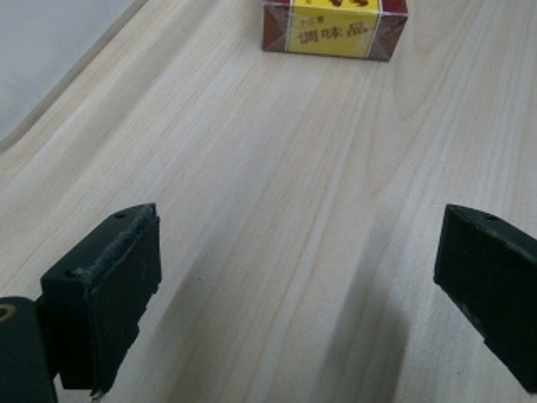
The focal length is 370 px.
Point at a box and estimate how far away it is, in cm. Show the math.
Pixel: (349, 29)
Edges: (264, 30), (401, 30)
Apparent size = 401 - 264 = 137 px
Real size ≈ 5.8 cm
Distance from the camera = focal length * real size / apparent size = 370 * 5.8 / 137 = 15.7 cm
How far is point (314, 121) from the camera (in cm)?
14.8
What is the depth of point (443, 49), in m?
0.172
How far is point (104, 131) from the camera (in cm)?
14.1
